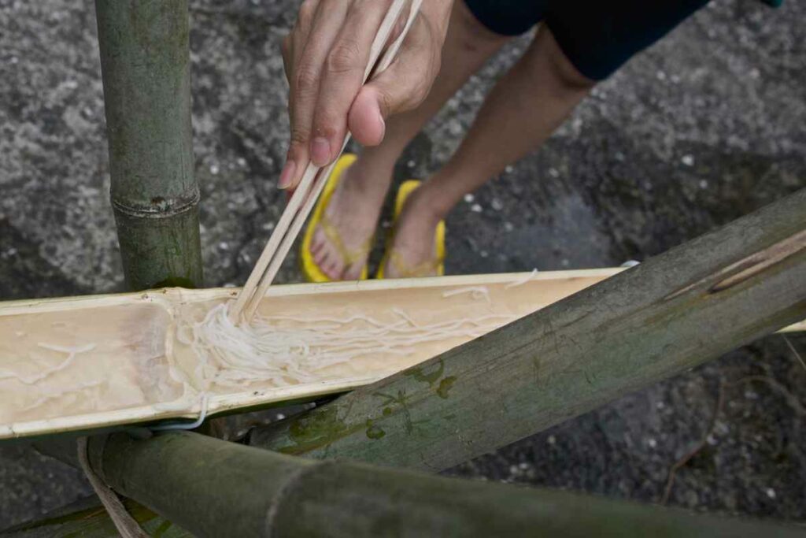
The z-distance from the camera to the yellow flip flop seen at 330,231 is 194 centimetres.
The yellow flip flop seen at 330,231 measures 10 centimetres across.
